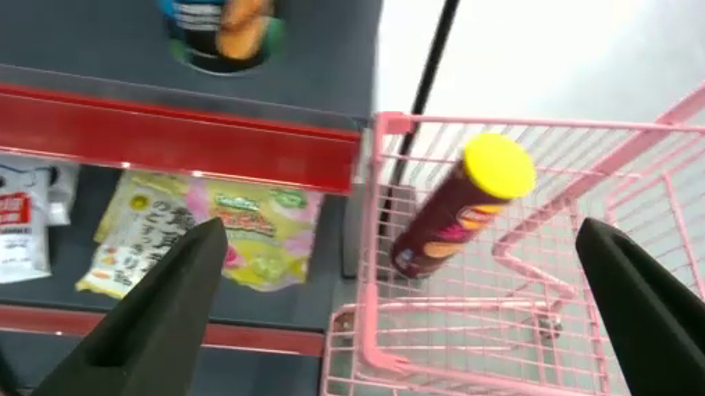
**width of the yellow lid at [499, 171]?
a: 11 centimetres
b: 7 centimetres**
b

**I want to know how far the yellow lid at [499, 171] is from the camera.
a: 19 centimetres
b: 41 centimetres
c: 4 centimetres
d: 8 centimetres**
b

